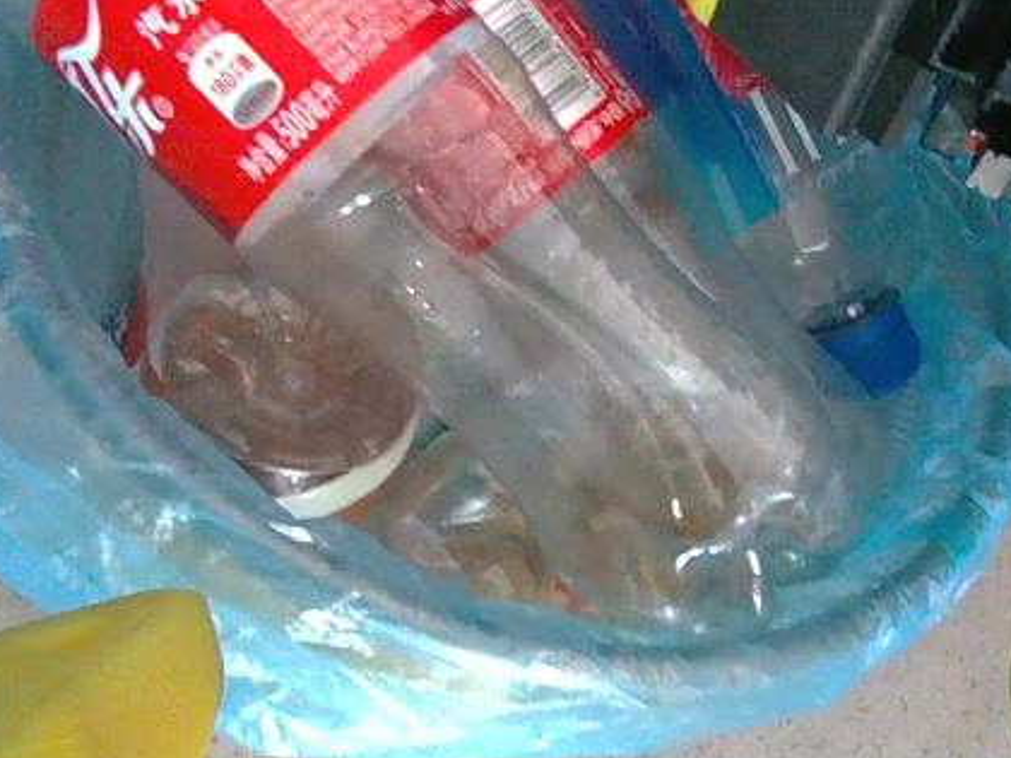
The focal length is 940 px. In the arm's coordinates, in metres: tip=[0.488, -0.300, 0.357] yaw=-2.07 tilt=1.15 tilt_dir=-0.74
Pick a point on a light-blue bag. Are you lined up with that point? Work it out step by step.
Light-blue bag: at (3, 412)
Spot straight below the gripper: (412, 749)
Gap right in the picture ~ -0.068 m
Gap up in the picture ~ 0.037 m
Picture right, in the arm's axes = (cos(yaw), sin(yaw)) = (cos(-2.07), sin(-2.07)) = (-0.479, -0.878)
Picture up, in the arm's axes = (-sin(yaw), cos(yaw)) = (0.878, -0.479)
Move = gap right * picture right + gap up * picture up = -0.068 * (-0.479, -0.878) + 0.037 * (0.878, -0.479) = (0.065, 0.042) m
Goal = tip + move = (0.488, -0.300) + (0.065, 0.042) = (0.553, -0.258) m
Distance to move = sqrt(0.065**2 + 0.042**2) = 0.077 m
Lined up (within 0.02 m)? 0.077 >= 0.02, so no
